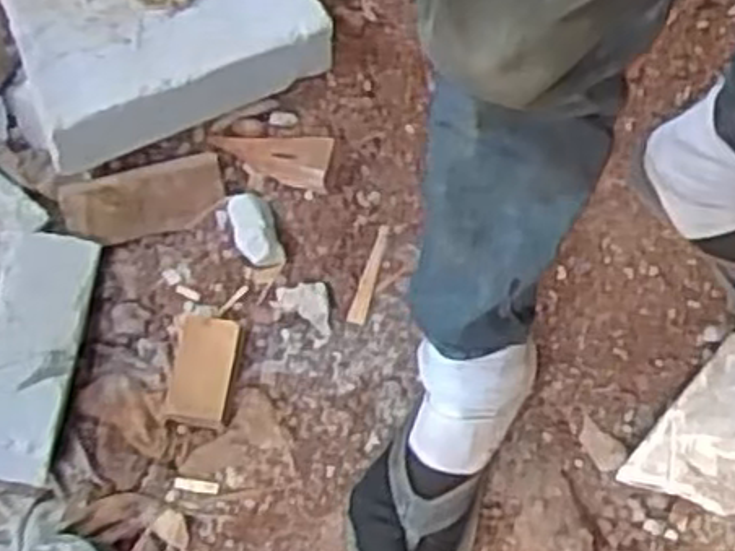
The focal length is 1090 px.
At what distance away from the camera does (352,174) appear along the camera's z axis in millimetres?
1075

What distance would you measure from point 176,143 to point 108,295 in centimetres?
16.7

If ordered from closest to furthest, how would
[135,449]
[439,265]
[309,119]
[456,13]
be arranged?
[456,13], [439,265], [135,449], [309,119]

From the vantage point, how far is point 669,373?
3.318ft

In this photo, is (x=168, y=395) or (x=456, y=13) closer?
(x=456, y=13)

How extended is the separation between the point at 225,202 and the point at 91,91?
15.5cm

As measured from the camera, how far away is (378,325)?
3.373ft

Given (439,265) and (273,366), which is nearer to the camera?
(439,265)

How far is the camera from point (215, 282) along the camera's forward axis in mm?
1039

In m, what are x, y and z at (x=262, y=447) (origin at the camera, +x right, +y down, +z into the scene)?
(-0.093, 0.155, 0.978)

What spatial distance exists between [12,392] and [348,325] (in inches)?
11.80

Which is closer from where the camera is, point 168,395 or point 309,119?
point 168,395

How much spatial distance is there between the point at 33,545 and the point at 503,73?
0.608 meters

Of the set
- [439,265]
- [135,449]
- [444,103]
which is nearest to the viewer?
[444,103]

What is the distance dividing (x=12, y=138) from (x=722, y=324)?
701mm

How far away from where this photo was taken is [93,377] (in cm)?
101.2

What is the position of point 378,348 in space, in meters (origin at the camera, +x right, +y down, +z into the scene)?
(0.010, 0.069, 1.019)

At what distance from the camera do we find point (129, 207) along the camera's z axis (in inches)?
41.21

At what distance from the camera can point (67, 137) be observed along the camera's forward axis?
1004 mm

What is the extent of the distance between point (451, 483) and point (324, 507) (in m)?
0.130

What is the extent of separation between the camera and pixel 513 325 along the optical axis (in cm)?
82.6

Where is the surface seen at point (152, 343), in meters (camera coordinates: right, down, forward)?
(-0.201, 0.065, 1.040)

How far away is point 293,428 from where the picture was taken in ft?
3.245
